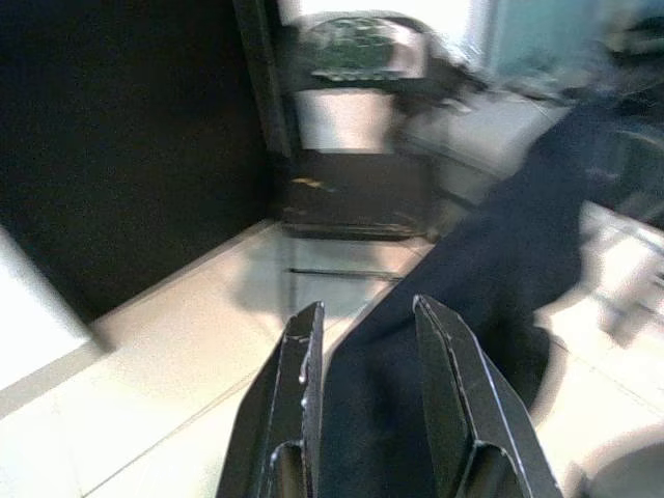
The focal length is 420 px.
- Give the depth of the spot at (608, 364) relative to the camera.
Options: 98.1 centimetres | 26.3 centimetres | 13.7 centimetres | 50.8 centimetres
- 98.1 centimetres
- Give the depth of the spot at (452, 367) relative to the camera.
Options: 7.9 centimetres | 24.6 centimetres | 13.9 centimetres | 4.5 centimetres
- 7.9 centimetres
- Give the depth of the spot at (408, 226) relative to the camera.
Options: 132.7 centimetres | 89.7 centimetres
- 89.7 centimetres
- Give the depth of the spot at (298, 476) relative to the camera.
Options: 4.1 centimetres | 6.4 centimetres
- 6.4 centimetres
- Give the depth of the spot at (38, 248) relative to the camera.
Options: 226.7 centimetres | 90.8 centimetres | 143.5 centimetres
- 90.8 centimetres
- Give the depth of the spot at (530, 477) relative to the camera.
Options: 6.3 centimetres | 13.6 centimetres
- 6.3 centimetres
